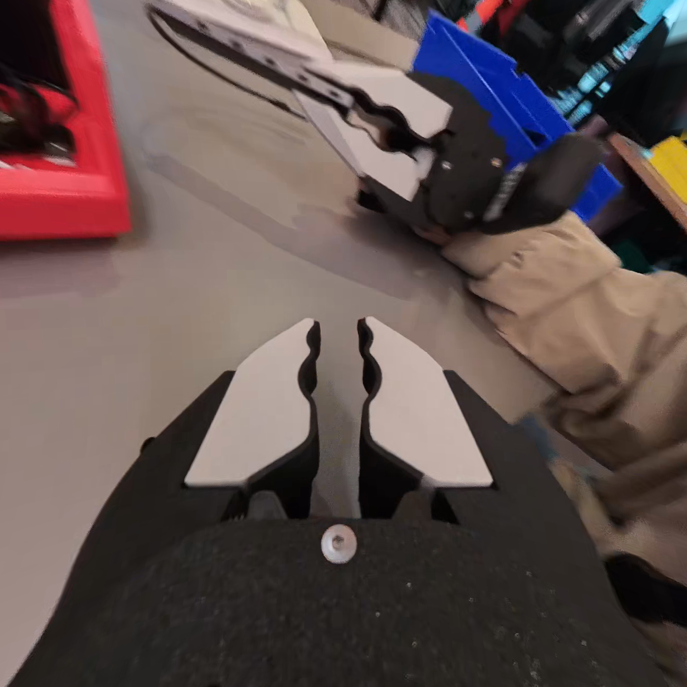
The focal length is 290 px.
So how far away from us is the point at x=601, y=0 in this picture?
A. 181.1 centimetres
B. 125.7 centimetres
B
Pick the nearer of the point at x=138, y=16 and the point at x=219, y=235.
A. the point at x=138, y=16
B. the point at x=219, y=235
B
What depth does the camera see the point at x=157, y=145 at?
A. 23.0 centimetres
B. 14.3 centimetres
A
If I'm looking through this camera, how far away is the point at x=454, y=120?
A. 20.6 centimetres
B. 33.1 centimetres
A
